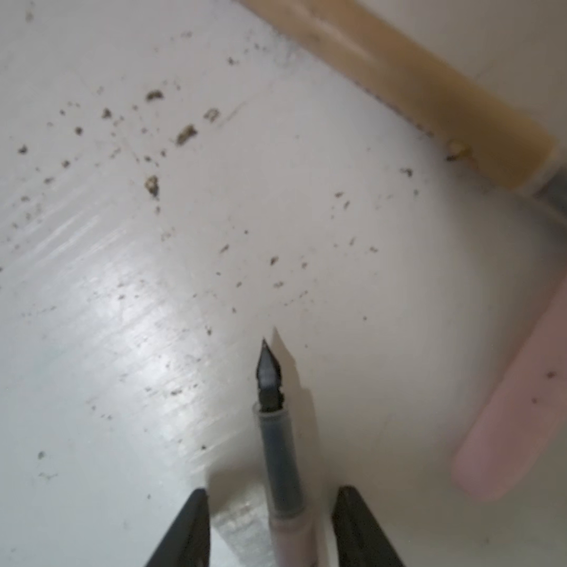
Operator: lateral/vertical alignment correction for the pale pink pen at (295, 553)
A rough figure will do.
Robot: Right 0.01 metres, then down 0.01 metres.
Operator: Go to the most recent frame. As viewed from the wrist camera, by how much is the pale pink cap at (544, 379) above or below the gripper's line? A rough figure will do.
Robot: Up 0.03 metres.
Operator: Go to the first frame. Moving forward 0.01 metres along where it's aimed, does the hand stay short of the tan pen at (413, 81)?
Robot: Yep.
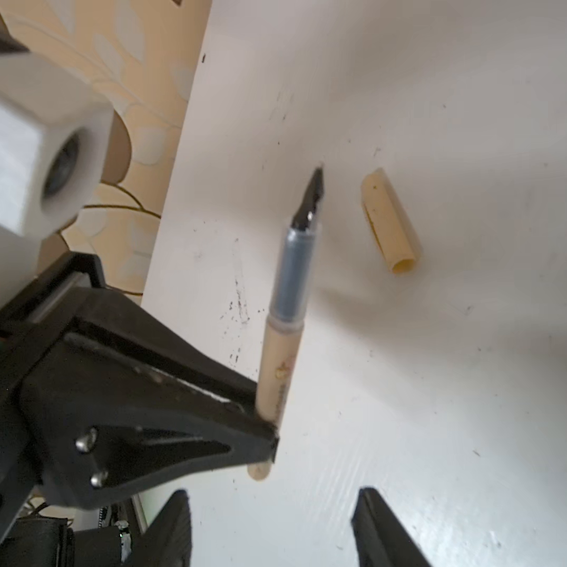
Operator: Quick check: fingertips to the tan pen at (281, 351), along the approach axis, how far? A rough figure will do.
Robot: 0.03 metres.
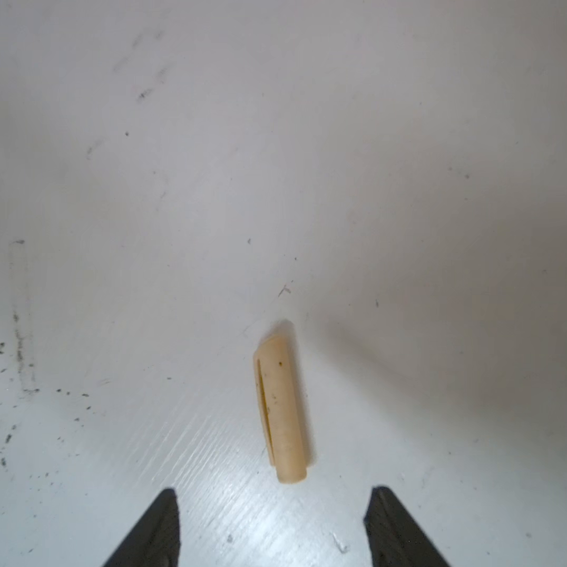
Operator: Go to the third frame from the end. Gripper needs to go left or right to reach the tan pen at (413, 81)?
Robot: Right.
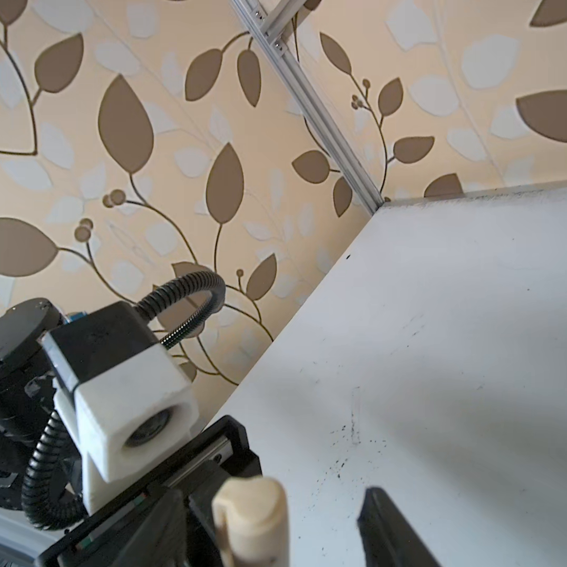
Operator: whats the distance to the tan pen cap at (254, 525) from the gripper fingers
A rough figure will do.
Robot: 0.02 metres.
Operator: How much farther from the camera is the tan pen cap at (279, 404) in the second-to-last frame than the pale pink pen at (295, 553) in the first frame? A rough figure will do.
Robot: 0.06 metres.
